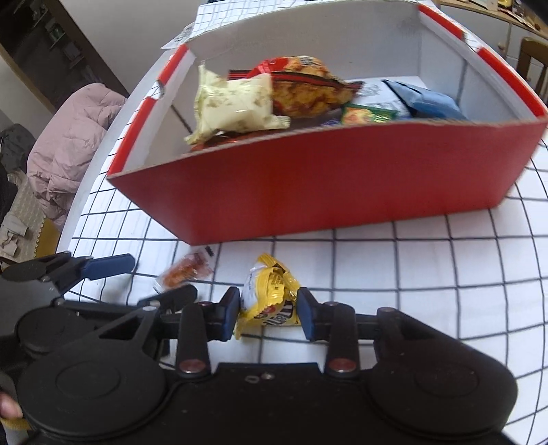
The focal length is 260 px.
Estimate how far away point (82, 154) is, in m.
0.679
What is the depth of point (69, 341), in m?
0.087
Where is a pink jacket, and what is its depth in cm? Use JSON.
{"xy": [60, 158], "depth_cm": 67.8}
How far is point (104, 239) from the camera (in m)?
0.270
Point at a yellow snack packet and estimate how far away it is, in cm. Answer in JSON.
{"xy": [269, 294], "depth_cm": 13.0}
